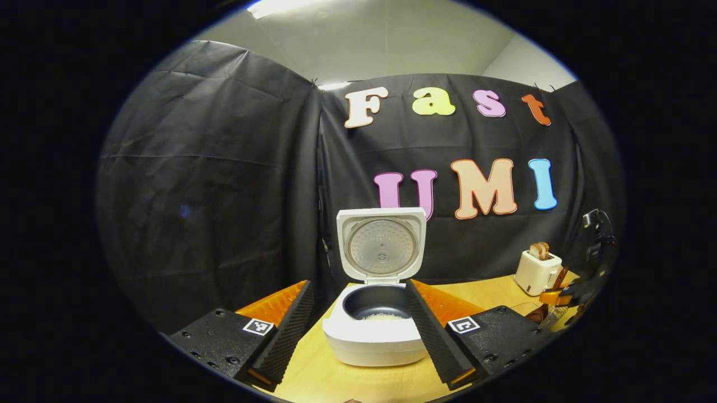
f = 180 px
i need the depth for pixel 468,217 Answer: 29.6 inches
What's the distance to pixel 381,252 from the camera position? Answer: 18.2 inches
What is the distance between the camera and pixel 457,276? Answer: 30.0 inches
